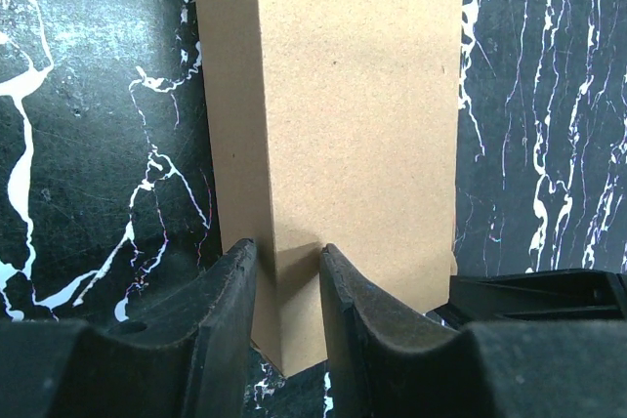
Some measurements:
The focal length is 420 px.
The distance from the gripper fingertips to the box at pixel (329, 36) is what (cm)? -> ~7.3 centimeters
